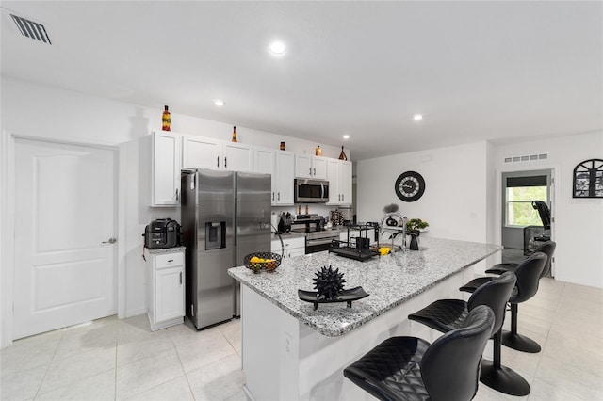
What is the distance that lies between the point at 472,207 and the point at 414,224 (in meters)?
1.32

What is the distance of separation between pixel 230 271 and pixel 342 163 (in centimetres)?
379

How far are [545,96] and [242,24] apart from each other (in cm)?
328

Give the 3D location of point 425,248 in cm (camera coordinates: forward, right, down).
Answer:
(259, 129, 50)

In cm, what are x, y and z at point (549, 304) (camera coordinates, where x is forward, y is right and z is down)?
(350, 351, 147)

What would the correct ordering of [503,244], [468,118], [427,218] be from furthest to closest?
[503,244], [427,218], [468,118]

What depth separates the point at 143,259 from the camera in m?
3.13

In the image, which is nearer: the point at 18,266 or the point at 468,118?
the point at 18,266

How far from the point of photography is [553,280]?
4.57m

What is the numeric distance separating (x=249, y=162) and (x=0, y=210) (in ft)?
8.43

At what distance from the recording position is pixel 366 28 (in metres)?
1.70

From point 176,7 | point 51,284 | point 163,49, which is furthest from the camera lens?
point 51,284

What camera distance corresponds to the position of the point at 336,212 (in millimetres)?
5137

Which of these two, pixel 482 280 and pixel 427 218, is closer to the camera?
pixel 482 280

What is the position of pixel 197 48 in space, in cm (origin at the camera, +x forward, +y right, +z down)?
(193, -81, -118)

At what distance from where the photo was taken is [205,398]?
71.6 inches

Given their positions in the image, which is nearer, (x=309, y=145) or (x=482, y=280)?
(x=482, y=280)

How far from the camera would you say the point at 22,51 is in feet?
6.61

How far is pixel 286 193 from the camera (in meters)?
4.19

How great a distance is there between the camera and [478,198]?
4.82 metres

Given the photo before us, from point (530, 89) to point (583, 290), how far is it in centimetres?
372

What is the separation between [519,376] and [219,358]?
2.56 meters

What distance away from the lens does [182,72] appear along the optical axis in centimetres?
229
